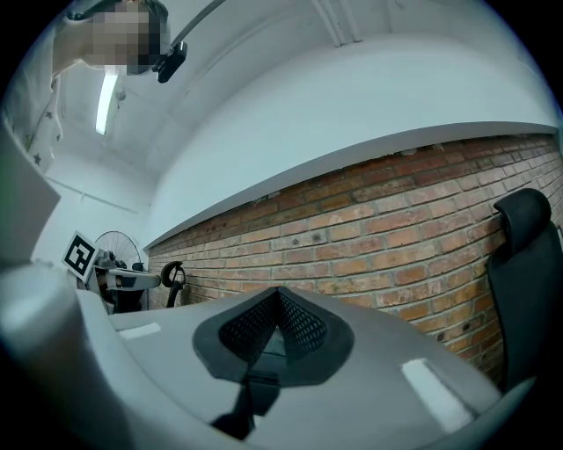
I'd like to know which is nearer the camera: the spot at pixel 185,127 or the spot at pixel 336,188.

The spot at pixel 336,188

depth of the spot at pixel 322,175

52.2 centimeters

From where this photo was taken, how far away is the spot at pixel 251,206?

68.5 centimeters

Nearer to camera: the spot at pixel 218,235, or the spot at pixel 249,154?

The spot at pixel 249,154

How far do you reckon the spot at pixel 185,127 is from the spot at pixel 322,175?

223.2 centimeters

